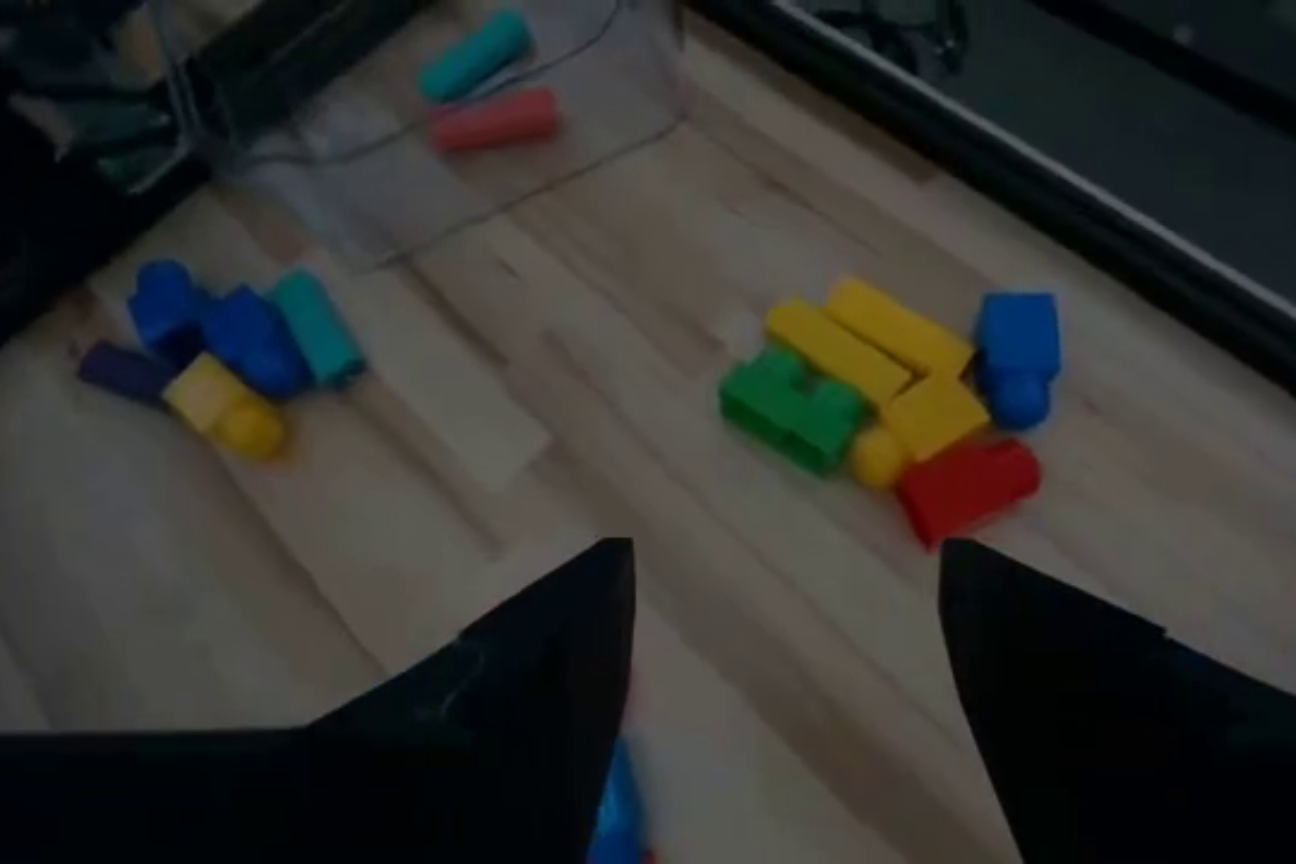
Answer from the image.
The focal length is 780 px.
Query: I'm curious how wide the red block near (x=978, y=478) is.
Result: about 3.3cm
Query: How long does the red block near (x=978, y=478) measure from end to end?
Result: about 6.0cm
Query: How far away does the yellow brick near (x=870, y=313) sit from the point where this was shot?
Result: about 38.7cm
